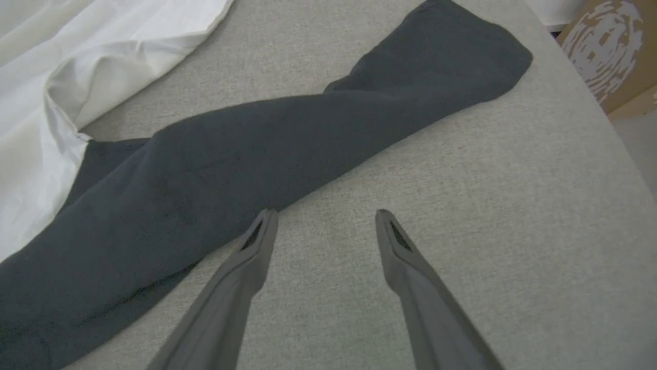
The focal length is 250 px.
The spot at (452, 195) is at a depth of 16 cm.
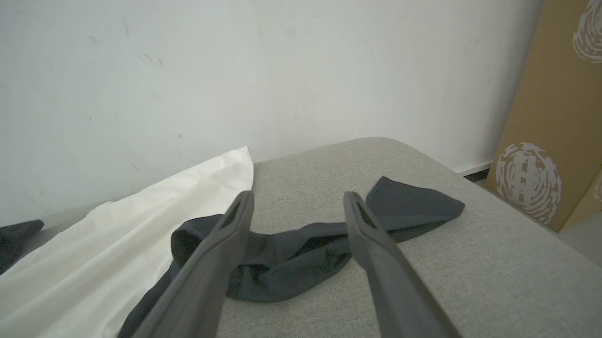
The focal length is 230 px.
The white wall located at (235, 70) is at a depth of 48 cm.
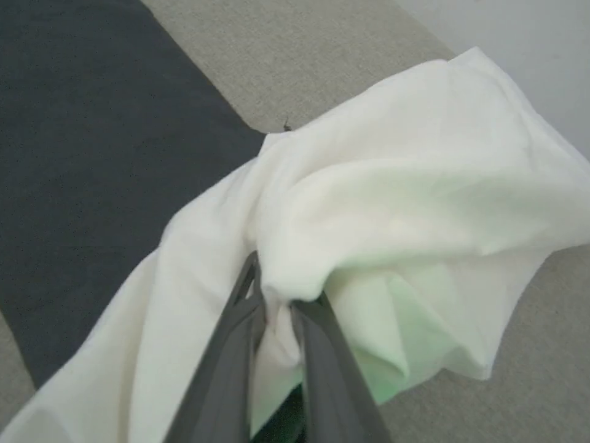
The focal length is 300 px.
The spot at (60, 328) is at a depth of 12 cm.
